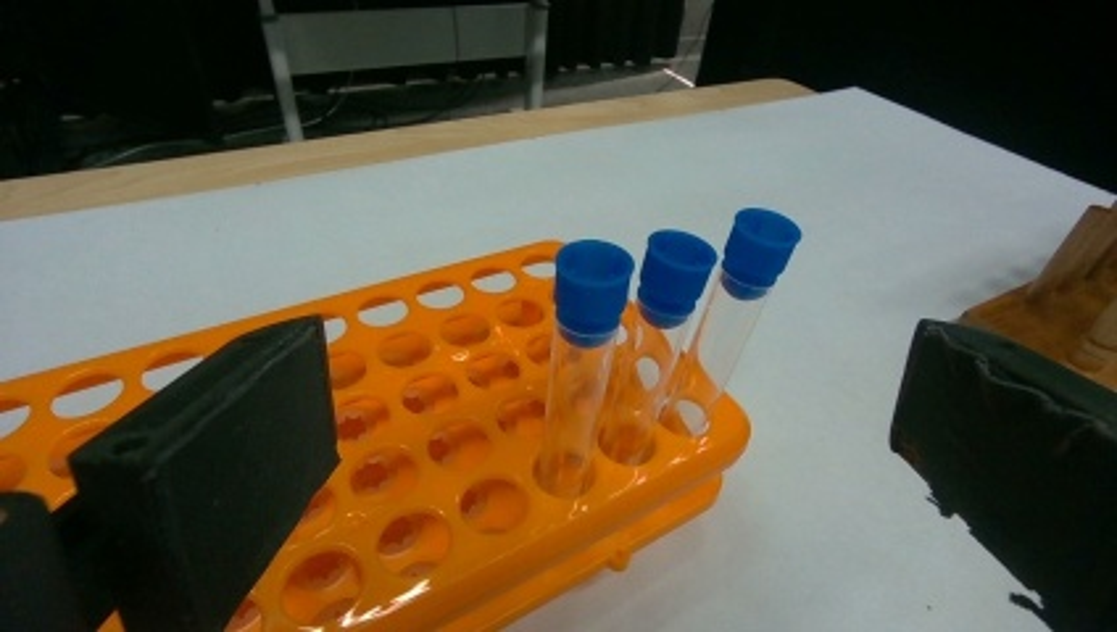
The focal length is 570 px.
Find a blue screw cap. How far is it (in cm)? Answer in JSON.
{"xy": [681, 256], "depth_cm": 13.2}
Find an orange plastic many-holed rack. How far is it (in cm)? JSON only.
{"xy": [433, 546], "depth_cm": 14.6}
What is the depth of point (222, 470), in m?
0.062
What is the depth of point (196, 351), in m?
0.186
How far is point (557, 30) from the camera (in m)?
2.277
